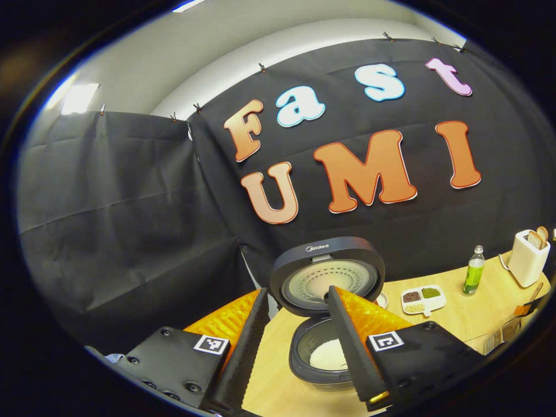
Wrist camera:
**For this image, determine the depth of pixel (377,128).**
The camera is 22.7 in from pixel (377,128).

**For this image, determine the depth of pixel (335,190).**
The camera is 28.5 in from pixel (335,190).

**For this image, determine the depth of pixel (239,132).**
The camera is 37.2 in from pixel (239,132).

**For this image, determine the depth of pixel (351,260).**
The camera is 11.6 in from pixel (351,260).

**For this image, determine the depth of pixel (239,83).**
The camera is 35.2 in from pixel (239,83).

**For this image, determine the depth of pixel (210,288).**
The camera is 34.3 in from pixel (210,288).

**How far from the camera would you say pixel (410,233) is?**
Depth: 22.9 in.

